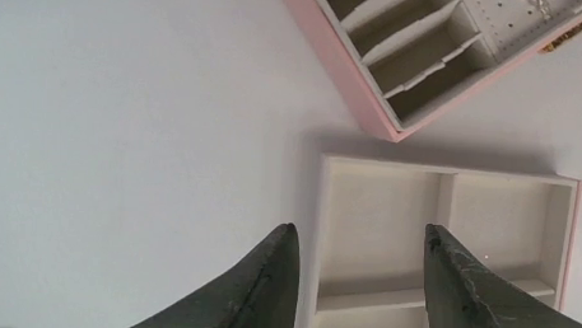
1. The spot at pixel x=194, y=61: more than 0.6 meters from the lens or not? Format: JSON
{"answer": false}
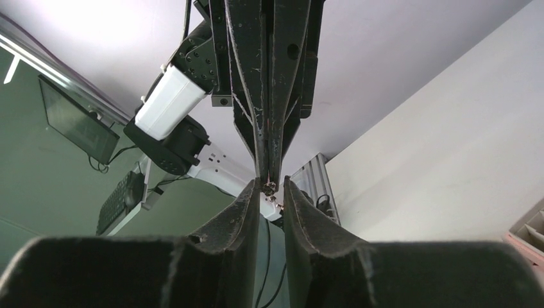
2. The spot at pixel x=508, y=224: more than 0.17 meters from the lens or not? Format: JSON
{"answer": true}
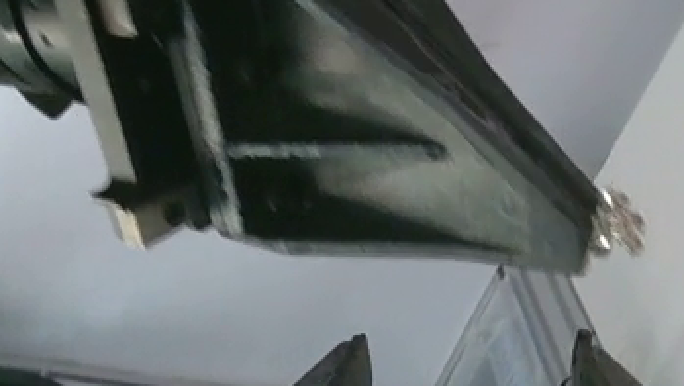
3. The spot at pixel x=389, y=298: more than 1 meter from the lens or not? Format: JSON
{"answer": false}
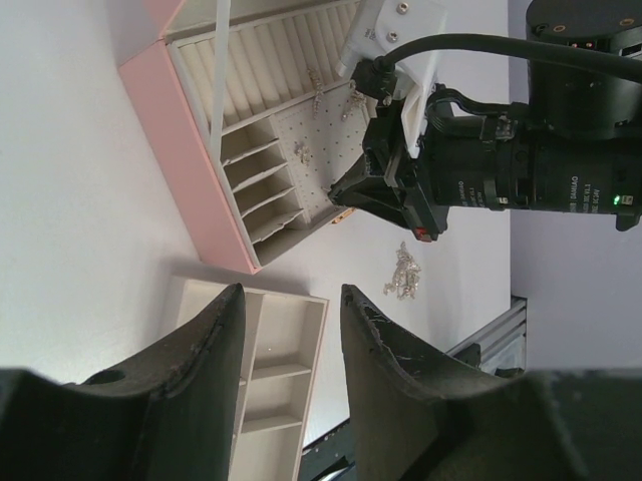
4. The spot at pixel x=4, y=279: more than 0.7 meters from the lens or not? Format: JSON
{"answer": false}
